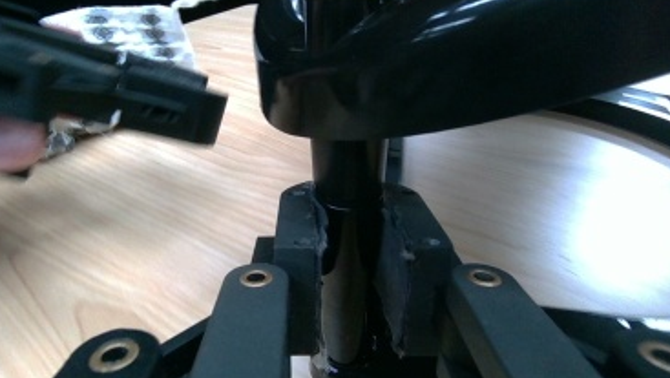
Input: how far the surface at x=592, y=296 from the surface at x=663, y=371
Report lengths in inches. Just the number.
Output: 4.8
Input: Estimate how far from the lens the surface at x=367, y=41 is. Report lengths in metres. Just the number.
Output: 0.062
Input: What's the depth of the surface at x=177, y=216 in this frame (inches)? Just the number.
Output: 8.0
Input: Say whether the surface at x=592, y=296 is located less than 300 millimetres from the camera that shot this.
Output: yes
